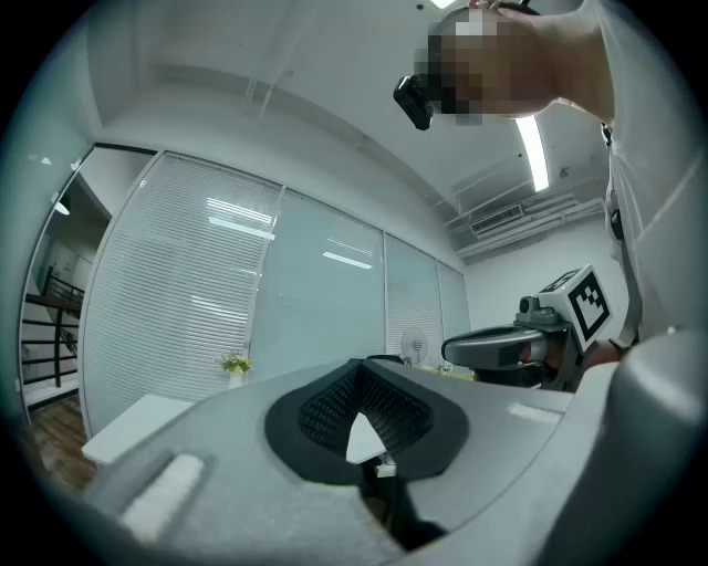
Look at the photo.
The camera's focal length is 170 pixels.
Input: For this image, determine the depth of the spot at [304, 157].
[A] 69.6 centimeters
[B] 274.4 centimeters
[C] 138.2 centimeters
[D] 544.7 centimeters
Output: [C]
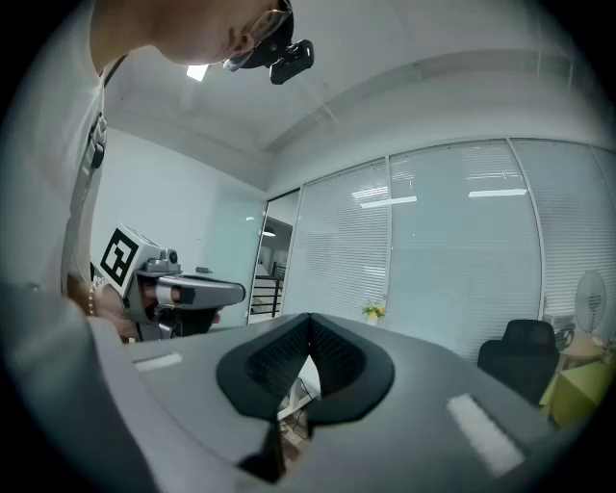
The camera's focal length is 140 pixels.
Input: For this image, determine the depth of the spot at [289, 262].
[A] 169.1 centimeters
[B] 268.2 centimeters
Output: [A]
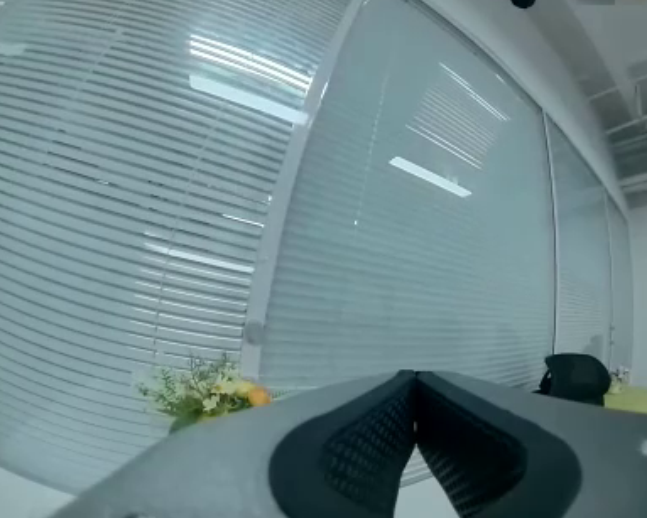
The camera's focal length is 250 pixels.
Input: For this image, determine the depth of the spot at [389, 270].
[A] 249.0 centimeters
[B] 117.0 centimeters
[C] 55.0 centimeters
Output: [C]
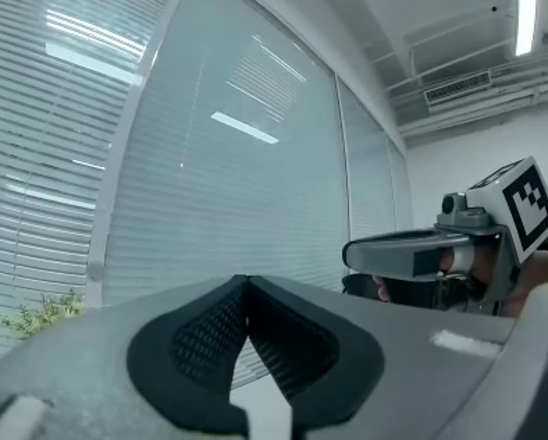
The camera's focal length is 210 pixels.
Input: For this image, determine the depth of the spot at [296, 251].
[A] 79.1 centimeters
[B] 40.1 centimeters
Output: [A]
